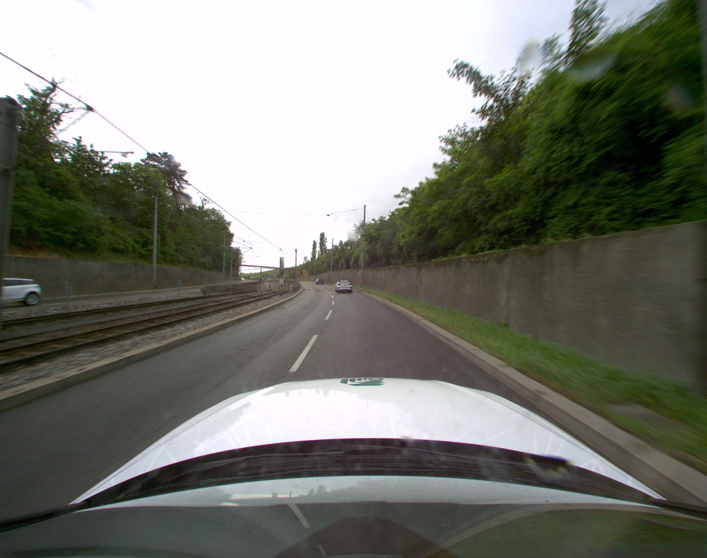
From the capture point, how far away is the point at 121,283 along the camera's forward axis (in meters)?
27.2

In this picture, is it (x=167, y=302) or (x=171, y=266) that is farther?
(x=171, y=266)

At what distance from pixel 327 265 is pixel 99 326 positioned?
70752 mm

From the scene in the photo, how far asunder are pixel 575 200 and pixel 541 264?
2553mm

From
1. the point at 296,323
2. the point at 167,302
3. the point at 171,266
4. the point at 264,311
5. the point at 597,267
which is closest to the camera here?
the point at 597,267

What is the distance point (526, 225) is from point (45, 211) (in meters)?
35.7

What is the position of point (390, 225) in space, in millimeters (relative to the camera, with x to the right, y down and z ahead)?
(3436, -5558, 28470)

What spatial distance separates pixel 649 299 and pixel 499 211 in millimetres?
6917

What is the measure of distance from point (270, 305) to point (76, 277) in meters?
20.1

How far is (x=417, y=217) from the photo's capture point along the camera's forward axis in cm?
1620

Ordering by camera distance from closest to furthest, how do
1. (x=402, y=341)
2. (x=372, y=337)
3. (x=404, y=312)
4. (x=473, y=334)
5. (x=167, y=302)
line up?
1. (x=473, y=334)
2. (x=402, y=341)
3. (x=372, y=337)
4. (x=404, y=312)
5. (x=167, y=302)

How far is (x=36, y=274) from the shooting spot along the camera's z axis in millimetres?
19180

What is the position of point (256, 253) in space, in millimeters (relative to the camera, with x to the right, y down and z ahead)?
(-16021, -3680, 41637)

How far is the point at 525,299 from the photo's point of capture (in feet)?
18.9

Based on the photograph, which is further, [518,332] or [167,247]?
[167,247]

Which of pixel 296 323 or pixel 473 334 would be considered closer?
pixel 473 334

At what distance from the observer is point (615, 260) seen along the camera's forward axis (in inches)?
150

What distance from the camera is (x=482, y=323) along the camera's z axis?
7.01 meters

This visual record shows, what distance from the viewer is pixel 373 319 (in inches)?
397

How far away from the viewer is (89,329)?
8759mm

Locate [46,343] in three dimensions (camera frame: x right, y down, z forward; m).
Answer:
(-8.14, 1.72, 6.90)

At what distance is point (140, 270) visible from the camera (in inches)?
1189

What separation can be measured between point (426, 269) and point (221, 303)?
14.3 metres
